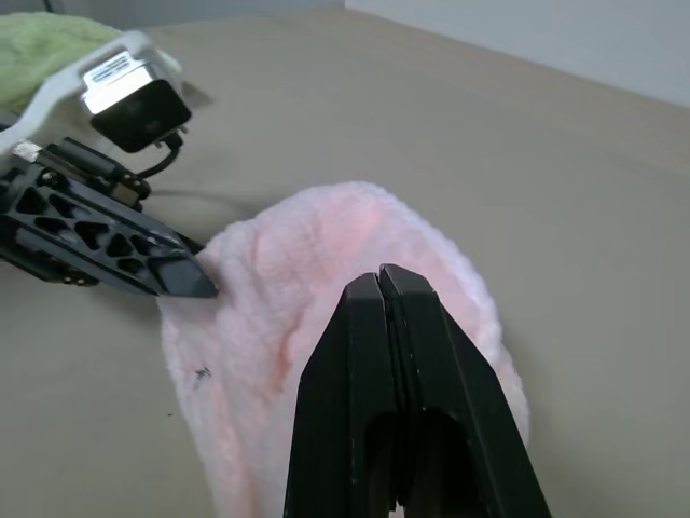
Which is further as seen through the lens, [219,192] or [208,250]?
[219,192]

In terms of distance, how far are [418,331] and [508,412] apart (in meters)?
0.017

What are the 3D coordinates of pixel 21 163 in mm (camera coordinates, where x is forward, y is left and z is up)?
(160, 121, 36)

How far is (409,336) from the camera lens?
0.222 feet

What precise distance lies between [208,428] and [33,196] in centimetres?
10.8

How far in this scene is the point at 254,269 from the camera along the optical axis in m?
0.183

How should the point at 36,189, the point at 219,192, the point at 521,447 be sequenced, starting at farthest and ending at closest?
the point at 219,192, the point at 36,189, the point at 521,447

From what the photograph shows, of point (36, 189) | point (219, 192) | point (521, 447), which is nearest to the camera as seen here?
point (521, 447)

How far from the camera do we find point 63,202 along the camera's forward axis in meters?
0.157

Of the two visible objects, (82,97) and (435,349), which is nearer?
(435,349)

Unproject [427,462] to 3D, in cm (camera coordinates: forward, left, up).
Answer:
(6.2, -1.3, -3.0)

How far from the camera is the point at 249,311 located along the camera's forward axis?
0.180 meters

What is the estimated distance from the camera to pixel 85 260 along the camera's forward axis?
161 millimetres

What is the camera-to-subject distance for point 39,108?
176 mm

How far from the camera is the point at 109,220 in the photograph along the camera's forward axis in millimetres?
158

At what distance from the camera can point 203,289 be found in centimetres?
16.9

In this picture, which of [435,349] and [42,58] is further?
[42,58]

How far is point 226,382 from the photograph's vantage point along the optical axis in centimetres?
16.9

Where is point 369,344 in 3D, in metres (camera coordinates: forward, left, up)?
(0.067, -0.005, -0.014)

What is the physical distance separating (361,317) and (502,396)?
25 mm

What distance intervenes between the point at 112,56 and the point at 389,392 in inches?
7.61

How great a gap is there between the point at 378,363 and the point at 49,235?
0.489ft

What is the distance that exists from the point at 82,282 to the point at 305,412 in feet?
0.533
